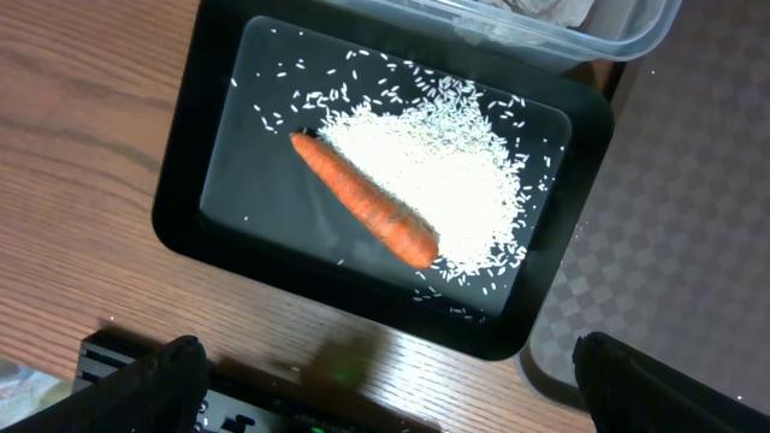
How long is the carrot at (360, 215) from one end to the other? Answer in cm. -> 13.5 cm
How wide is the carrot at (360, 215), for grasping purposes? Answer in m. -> 0.027 m
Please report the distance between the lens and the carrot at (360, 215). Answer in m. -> 0.272 m
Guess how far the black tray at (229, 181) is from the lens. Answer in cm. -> 29.9 cm
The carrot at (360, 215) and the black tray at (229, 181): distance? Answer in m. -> 0.109 m
